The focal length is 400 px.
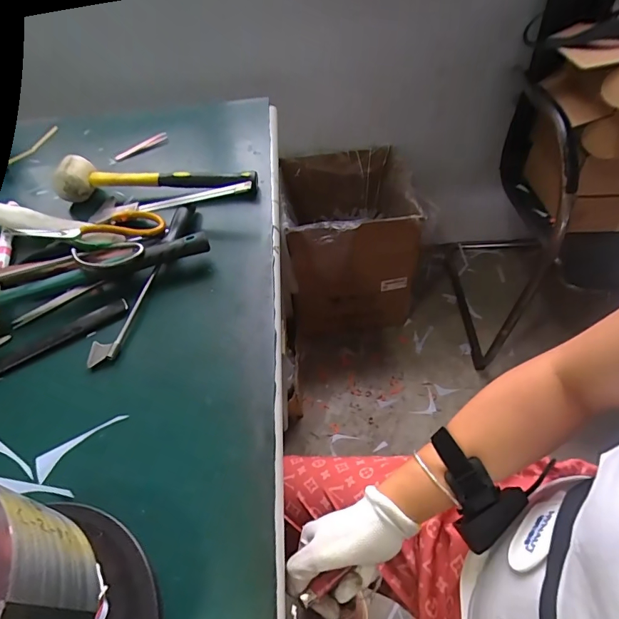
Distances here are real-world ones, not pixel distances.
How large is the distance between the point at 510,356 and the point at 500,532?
1.036m

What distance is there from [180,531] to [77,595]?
3.43 inches

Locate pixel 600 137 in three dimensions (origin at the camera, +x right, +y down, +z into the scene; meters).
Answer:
(0.616, -0.365, 0.846)

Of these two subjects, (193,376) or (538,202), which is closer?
(193,376)

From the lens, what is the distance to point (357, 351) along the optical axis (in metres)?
1.293

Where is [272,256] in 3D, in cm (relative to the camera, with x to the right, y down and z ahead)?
(-4.7, -6.6, 49.9)

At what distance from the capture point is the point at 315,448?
1124mm

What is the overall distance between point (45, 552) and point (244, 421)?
0.575 feet

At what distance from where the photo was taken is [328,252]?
1.065 meters

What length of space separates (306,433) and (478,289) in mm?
830

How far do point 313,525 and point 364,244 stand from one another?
2.642ft

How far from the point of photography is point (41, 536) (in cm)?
21.5

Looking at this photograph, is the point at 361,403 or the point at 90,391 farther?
the point at 361,403

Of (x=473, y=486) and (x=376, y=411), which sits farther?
(x=376, y=411)

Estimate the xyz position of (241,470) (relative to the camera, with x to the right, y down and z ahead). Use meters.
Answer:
(-0.058, 0.136, 0.339)

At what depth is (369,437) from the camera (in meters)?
1.123

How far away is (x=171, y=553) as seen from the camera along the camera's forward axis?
11.73 inches

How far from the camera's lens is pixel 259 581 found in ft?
0.933

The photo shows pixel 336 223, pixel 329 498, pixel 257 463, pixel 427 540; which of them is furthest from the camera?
pixel 336 223

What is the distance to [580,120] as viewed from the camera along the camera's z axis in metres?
0.837

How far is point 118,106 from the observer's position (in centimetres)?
94.4

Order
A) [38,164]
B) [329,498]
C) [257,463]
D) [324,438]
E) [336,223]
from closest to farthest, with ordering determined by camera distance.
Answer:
[257,463] < [329,498] < [38,164] < [336,223] < [324,438]

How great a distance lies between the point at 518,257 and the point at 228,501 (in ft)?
5.140
